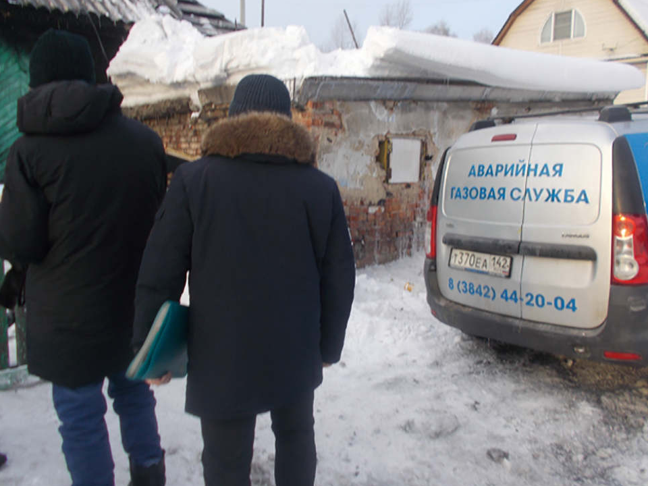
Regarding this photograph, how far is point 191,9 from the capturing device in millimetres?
8161

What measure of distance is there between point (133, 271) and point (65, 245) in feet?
0.84

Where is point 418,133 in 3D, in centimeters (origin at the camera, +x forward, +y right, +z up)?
(638, 115, 133)

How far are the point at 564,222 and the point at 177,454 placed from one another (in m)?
2.48

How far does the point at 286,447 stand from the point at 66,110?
1.38 m

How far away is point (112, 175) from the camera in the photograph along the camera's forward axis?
1914 mm

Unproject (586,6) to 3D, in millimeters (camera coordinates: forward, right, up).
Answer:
(20881, 10532, 9501)

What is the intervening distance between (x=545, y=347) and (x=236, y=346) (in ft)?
7.28

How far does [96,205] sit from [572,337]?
2.60 meters

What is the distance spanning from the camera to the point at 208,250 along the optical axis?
1.67m

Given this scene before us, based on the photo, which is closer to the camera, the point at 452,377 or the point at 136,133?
the point at 136,133

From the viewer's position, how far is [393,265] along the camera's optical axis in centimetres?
632

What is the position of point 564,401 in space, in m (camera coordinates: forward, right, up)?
(3.33, 1.53, -1.00)

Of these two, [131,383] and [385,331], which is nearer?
[131,383]

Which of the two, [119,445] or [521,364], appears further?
[521,364]

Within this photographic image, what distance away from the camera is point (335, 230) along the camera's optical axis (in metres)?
1.86

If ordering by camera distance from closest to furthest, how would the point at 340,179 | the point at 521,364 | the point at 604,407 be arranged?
the point at 604,407 → the point at 521,364 → the point at 340,179

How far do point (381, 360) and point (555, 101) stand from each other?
568 cm

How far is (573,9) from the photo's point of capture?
21.4 meters

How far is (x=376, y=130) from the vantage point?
5.95 m

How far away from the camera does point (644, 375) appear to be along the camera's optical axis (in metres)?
3.58

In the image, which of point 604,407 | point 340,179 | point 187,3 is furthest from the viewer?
point 187,3

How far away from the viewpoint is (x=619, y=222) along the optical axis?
2.84 meters
